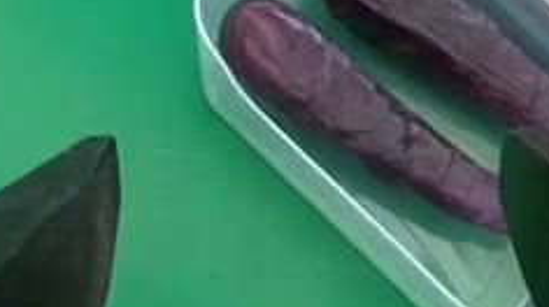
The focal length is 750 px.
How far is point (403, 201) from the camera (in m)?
0.323
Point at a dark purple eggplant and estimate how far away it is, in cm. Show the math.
Position in the image: (291, 68)
Opposite edges: (229, 13), (483, 227)
Apparent span = √((483 − 229)² + (227 − 13)²) = 332 px
Physical span ≈ 13.7 cm
Distance from the camera = focal length × physical span ÷ apparent span = 750 × 13.7 ÷ 332 = 30.9 cm
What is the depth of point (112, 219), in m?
0.102
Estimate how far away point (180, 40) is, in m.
0.353
